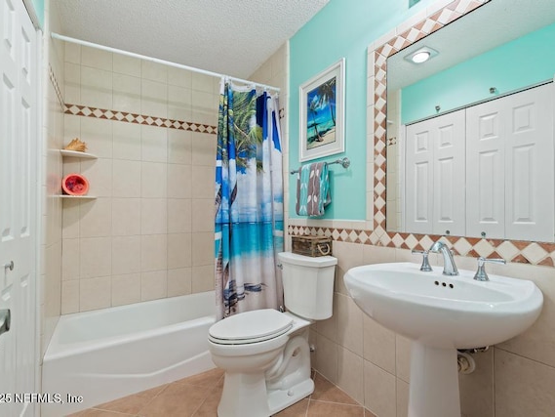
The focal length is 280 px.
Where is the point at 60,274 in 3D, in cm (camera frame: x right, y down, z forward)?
(-162, 50, 214)

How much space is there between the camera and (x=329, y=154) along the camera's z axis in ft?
5.86

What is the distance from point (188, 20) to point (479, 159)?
6.61ft

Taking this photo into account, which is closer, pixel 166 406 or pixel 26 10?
pixel 26 10

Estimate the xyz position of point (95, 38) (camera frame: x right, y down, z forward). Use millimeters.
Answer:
(-1409, -1317, 2208)

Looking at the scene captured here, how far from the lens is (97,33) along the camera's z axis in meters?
2.14

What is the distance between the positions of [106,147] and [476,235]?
2.60 meters

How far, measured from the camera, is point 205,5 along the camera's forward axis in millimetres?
1832

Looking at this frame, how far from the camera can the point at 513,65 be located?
3.27 feet

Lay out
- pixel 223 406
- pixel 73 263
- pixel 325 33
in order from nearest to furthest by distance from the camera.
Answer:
pixel 223 406 → pixel 325 33 → pixel 73 263

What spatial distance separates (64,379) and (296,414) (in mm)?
1278

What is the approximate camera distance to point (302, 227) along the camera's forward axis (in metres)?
2.03

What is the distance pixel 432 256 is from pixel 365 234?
38cm

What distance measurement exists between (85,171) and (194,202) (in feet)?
2.90

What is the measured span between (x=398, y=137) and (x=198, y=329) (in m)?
1.73

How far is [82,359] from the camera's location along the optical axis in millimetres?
1594

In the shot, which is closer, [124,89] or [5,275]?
[5,275]

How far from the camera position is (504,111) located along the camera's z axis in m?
1.01

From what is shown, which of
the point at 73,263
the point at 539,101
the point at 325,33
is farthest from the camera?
the point at 73,263

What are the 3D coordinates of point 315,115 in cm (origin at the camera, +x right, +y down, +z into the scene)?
(26, -63, 190)

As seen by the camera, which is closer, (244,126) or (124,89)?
(244,126)

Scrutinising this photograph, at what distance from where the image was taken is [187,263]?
8.72ft

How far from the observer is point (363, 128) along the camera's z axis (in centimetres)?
156
